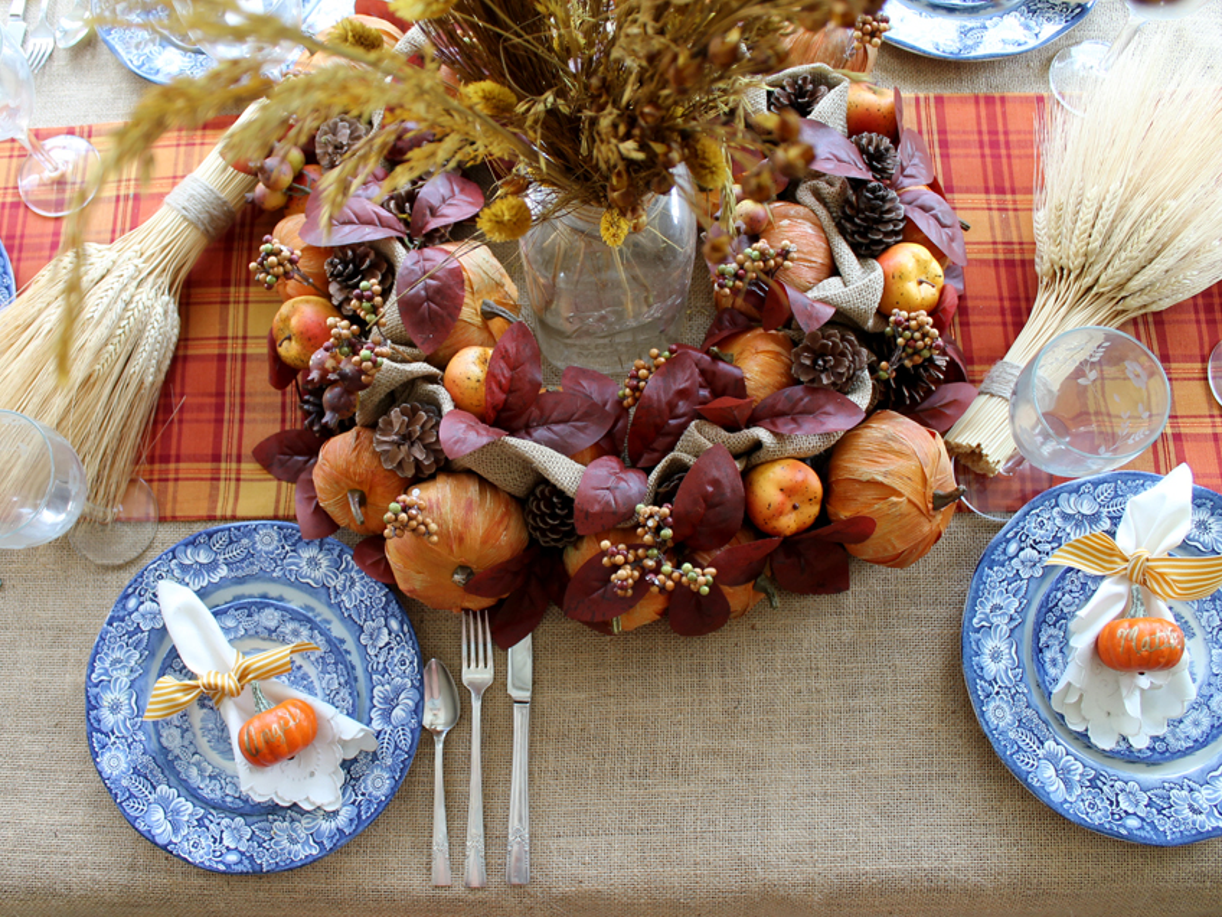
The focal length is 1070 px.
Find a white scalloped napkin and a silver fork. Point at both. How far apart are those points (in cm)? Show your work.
White scalloped napkin: at (1101, 682), depth ≈ 72.7 cm
Silver fork: at (476, 682), depth ≈ 76.5 cm
Difference across the image ≈ 42.7 cm
Depth difference = 76.5 − 72.7 = 3.8 cm
Distance = √(difference across the image² + depth difference²) = √(42.7² + 3.8²) = 42.9 cm
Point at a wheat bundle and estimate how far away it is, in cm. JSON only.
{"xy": [97, 339], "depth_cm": 82.9}
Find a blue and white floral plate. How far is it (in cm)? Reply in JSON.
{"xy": [198, 738], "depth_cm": 77.6}
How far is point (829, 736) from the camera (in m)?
0.764
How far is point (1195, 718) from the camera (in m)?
0.732
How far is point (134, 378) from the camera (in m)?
0.845
